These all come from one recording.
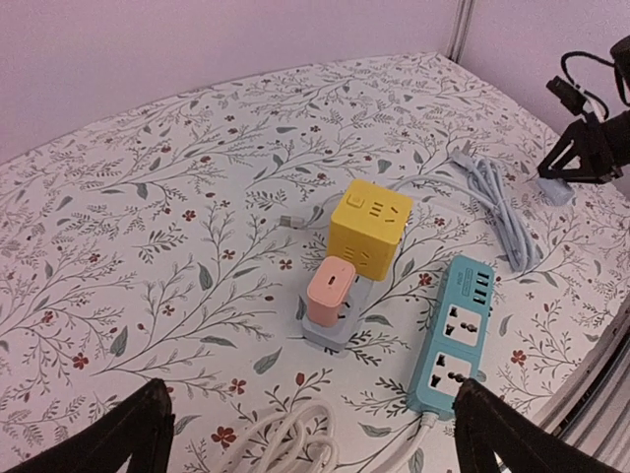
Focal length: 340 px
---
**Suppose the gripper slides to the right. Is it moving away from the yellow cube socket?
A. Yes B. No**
B

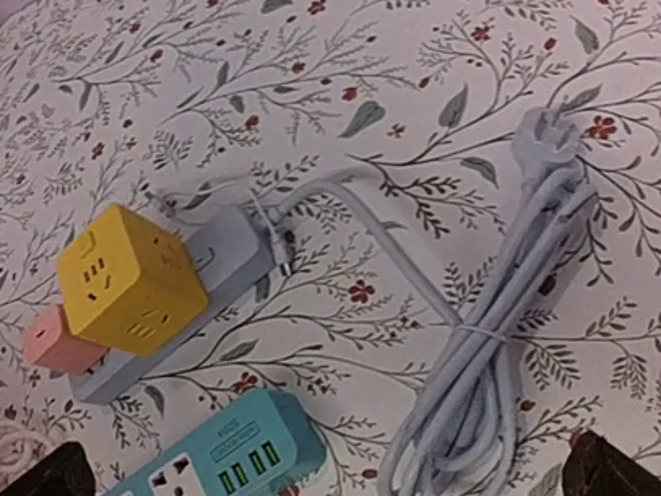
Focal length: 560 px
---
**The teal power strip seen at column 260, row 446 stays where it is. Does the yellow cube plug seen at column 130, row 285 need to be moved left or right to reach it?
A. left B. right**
B

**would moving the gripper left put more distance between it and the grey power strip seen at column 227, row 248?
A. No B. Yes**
A

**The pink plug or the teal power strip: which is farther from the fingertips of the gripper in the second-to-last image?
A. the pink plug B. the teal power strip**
B

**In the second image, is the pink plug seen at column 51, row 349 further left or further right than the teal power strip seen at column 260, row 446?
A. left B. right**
A

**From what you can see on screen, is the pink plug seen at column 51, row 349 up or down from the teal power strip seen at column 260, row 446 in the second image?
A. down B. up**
B

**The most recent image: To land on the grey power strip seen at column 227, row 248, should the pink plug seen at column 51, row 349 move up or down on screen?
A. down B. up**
B

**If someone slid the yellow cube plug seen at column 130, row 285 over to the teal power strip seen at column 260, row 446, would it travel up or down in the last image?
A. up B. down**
B

